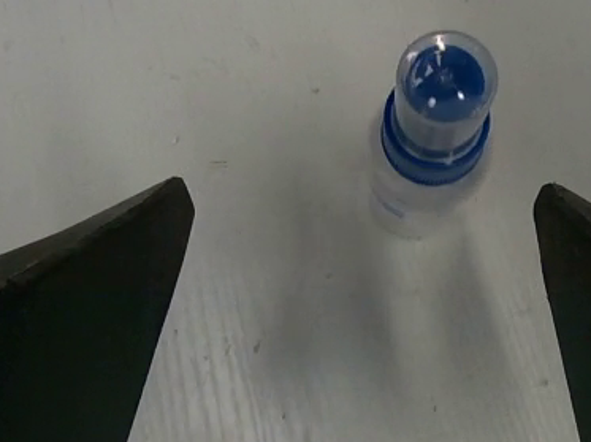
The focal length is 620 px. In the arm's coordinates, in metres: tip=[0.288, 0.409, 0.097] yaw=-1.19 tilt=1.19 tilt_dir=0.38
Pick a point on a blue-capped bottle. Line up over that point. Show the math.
Blue-capped bottle: at (430, 135)
Going straight down, the gripper lands at: (366, 239)
Error right in the picture ~ 0.013 m
Error up in the picture ~ 0.003 m
Picture right, in the arm's axes = (cos(yaw), sin(yaw)) = (cos(-1.19), sin(-1.19)) = (0.372, -0.928)
Picture up, in the arm's axes = (-sin(yaw), cos(yaw)) = (0.928, 0.372)
Move = error right * picture right + error up * picture up = 0.013 * (0.372, -0.928) + 0.003 * (0.928, 0.372) = (0.008, -0.011) m
Target = tip + move = (0.288, 0.409) + (0.008, -0.011) = (0.296, 0.398) m
Length of the move = sqrt(0.008**2 + (-0.011)**2) = 0.014 m
Lined up before the move (within 0.02 m)? 0.014 < 0.02, so yes
